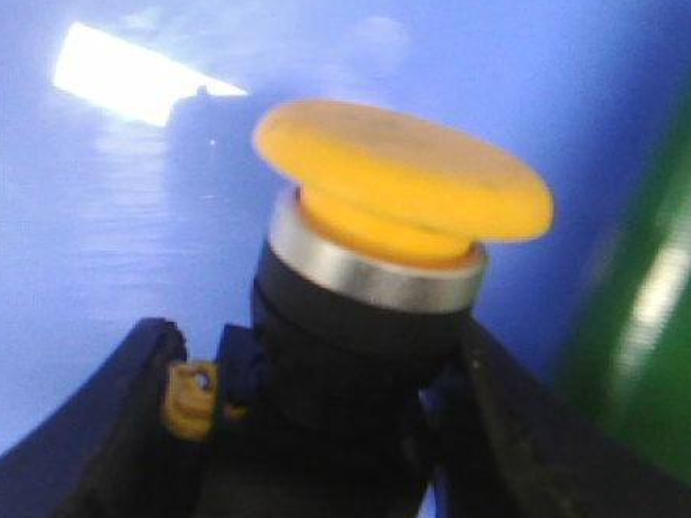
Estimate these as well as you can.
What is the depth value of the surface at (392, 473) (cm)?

11

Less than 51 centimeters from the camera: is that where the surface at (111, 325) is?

Yes.

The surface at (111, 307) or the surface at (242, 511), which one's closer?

surface at (242, 511)

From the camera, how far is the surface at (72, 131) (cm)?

20

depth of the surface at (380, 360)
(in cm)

11

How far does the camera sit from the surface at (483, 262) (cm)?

11

